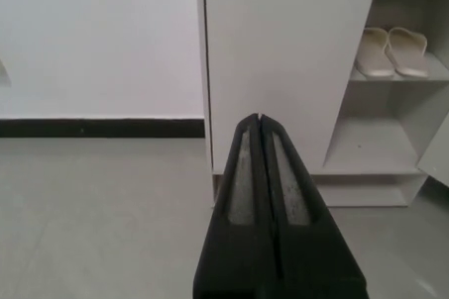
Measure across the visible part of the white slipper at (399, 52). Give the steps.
Actual size ≈ 9.2 cm
Endpoints: (386, 52), (424, 52)
Apparent size = 424 − 386 = 38 px
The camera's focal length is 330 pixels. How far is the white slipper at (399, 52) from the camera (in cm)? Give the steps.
Depth = focal length × actual size ÷ apparent size = 330 × 9.2 ÷ 38 = 79.9 cm
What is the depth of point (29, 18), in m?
0.830
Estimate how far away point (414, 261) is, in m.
0.838
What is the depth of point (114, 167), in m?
1.015
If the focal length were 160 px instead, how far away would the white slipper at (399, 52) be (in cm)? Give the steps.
Depth = focal length × actual size ÷ apparent size = 160 × 9.2 ÷ 38 = 38.7 cm
